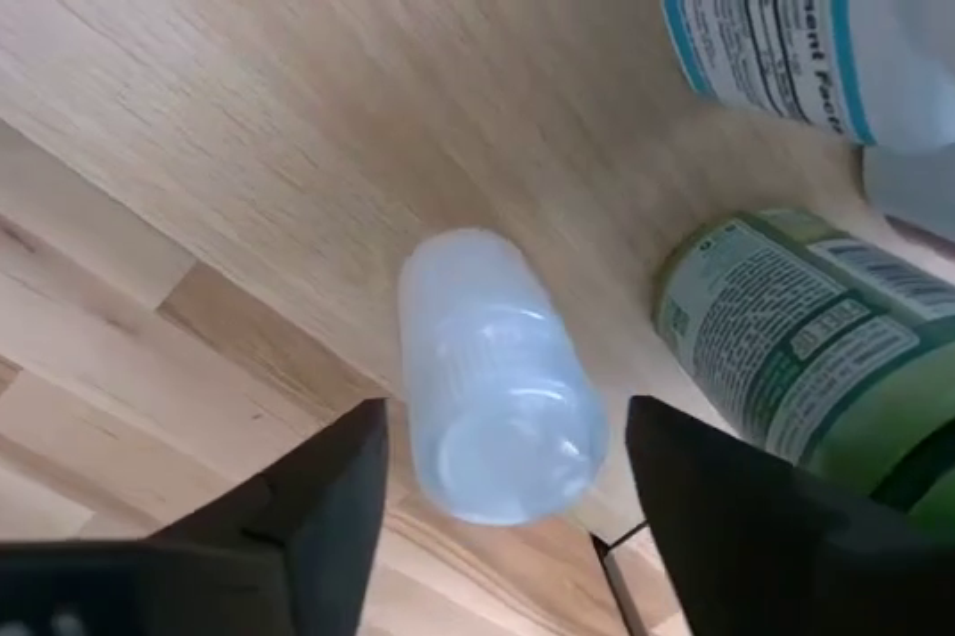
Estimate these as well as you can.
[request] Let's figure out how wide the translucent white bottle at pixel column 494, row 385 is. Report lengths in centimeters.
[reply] 3
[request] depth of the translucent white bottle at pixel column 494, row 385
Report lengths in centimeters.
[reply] 9
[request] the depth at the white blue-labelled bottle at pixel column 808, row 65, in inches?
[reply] 3
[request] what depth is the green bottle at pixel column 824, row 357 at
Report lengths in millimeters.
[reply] 99
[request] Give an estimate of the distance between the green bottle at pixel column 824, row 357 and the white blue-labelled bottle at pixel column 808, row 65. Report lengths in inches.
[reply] 2
